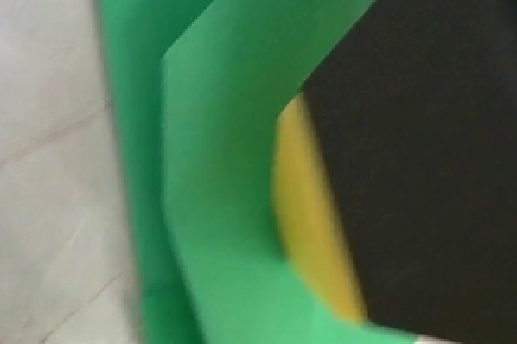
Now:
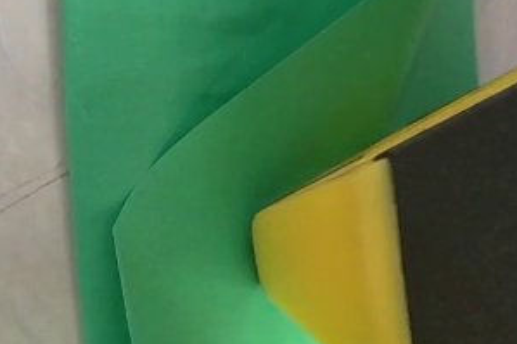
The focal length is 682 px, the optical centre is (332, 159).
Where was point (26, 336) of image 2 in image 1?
out of view
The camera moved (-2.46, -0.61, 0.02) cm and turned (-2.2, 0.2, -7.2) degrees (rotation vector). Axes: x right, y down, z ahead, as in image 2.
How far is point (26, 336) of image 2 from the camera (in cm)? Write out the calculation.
In image 1: out of view, so can't triangulate
Depth ≈ 9.8 cm
